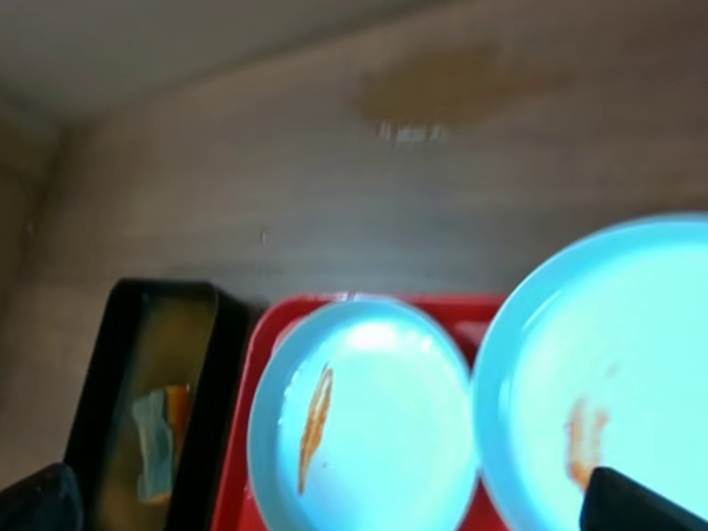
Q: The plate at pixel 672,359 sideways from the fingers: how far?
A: right: 16.7cm
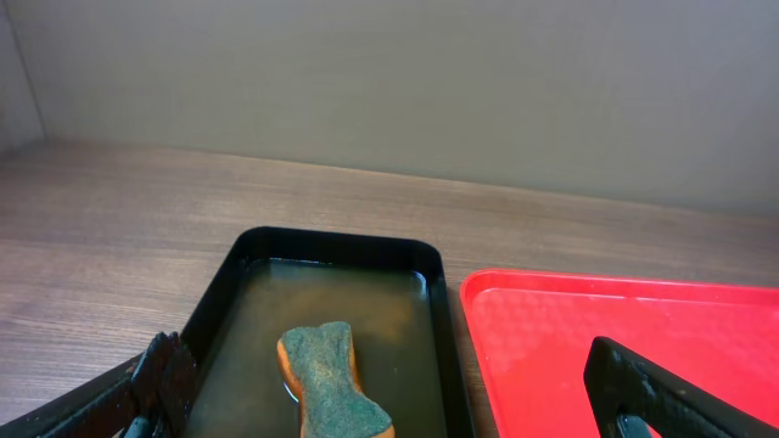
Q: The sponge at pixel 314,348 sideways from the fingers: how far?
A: left: 5.1cm
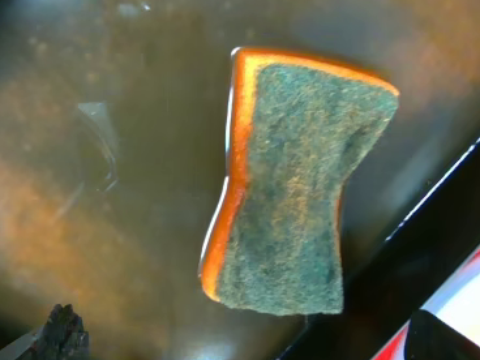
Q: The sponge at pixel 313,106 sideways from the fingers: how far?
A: right: 2.2cm
